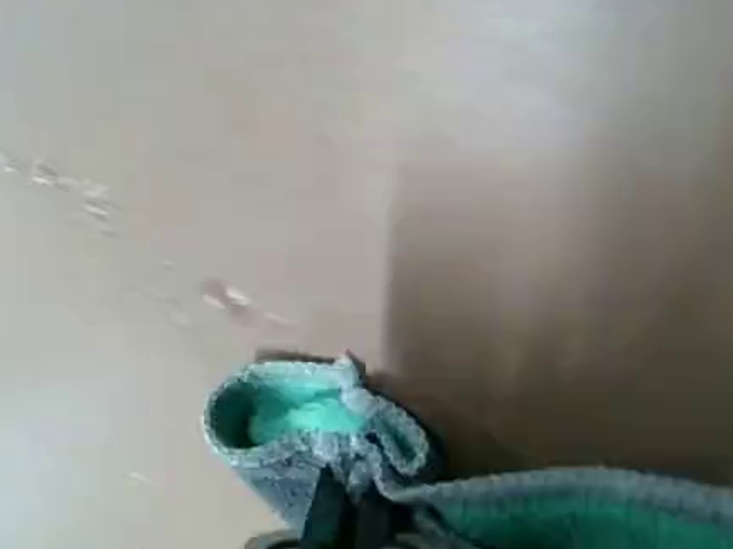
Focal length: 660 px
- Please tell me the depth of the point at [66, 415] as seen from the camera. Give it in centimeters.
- 24.5 centimeters
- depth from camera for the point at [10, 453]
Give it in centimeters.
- 29.9 centimeters
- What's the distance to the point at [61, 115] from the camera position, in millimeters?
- 159 millimeters
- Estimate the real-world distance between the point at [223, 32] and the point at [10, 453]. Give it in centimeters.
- 25.5 centimeters
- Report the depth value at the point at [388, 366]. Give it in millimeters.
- 142 millimeters
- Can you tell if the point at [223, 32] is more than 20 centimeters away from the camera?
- no
